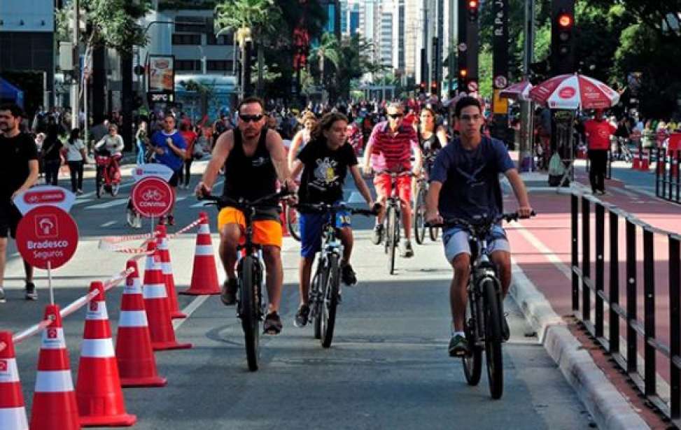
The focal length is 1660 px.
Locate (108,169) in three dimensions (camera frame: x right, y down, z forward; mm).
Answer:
(-4973, -974, 35625)

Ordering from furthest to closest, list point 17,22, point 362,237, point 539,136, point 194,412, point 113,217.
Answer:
point 17,22 > point 539,136 > point 113,217 > point 362,237 > point 194,412

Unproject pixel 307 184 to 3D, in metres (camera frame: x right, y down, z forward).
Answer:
(-0.26, -0.24, 13.02)

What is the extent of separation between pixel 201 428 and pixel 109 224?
1840 centimetres

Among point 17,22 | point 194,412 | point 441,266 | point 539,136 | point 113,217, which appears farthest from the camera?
point 17,22

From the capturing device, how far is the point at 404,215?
19.1 meters

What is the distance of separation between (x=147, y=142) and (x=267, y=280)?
68.1 feet

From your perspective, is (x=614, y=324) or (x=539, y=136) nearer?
(x=614, y=324)

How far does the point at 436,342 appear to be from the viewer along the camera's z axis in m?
12.5

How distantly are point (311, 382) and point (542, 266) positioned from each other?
7.70 metres

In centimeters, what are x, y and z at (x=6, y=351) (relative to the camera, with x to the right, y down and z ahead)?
(-141, 58, 705)

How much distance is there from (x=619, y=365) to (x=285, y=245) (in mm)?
12106

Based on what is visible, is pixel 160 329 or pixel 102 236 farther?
pixel 102 236

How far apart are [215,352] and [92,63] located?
56.7 metres

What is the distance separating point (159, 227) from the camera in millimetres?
14328

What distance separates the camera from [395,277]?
17.7m

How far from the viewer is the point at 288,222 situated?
22734 mm

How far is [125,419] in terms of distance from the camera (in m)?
8.79

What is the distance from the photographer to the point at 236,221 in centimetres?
1152

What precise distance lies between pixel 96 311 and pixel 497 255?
2738 mm

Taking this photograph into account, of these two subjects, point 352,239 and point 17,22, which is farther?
point 17,22

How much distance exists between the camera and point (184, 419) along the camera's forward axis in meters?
9.09

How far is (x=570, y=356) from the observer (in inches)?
428
